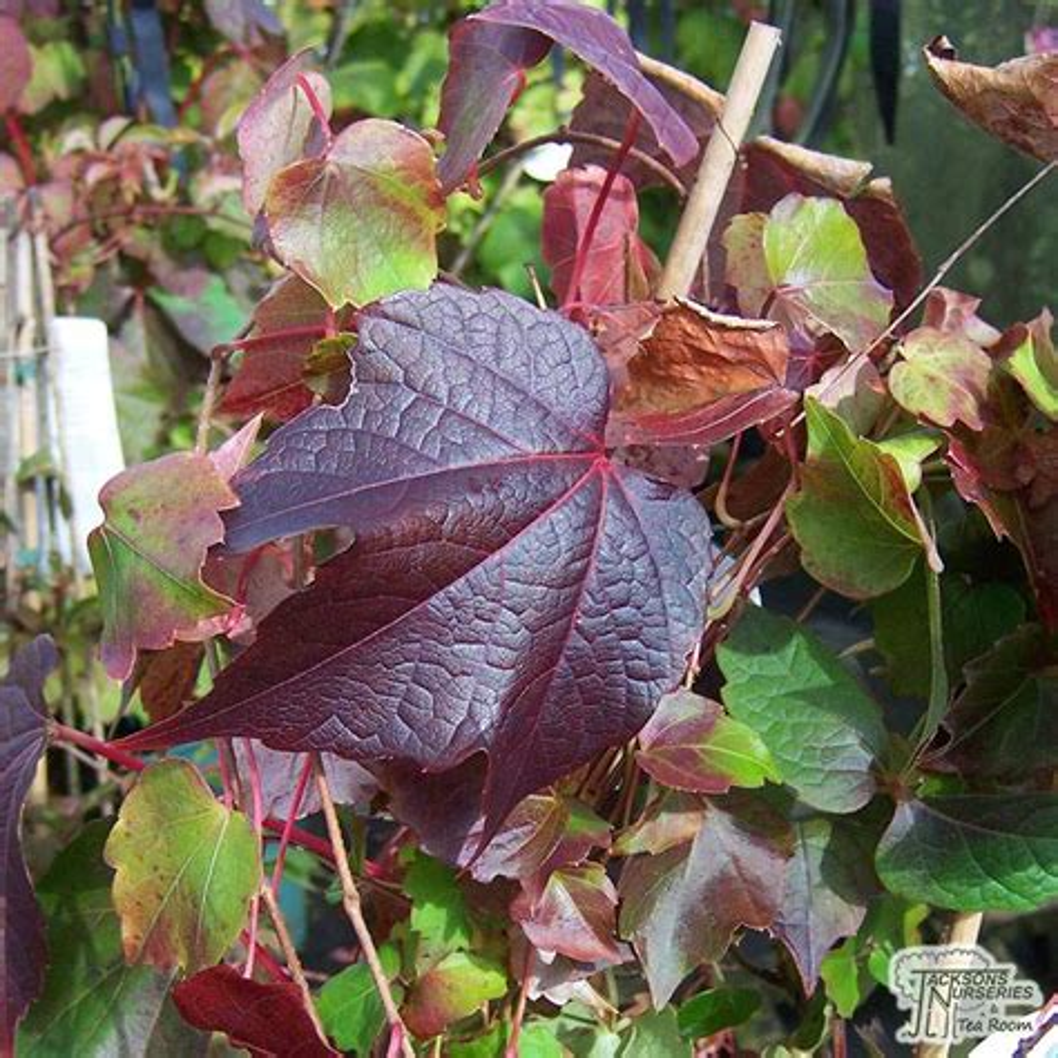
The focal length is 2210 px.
Planning a pinch grasp on the sunlit leaf at (179, 869): how wide is it? Round it. 4 cm
Planning a pinch grasp on the red leaf at (463, 559): how wide is it? Round it. 11 cm
how wide is the green leaf at (157, 554), more than 7.1 cm? no
Not the length, the width: how wide is the wooden stake at (719, 161)? Round it. 1 cm
